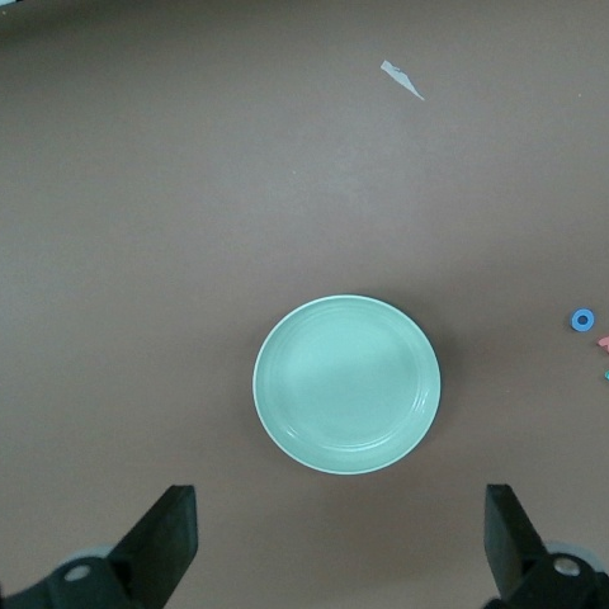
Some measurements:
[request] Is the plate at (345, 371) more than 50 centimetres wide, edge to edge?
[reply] No
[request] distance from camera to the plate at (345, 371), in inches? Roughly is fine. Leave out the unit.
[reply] 21
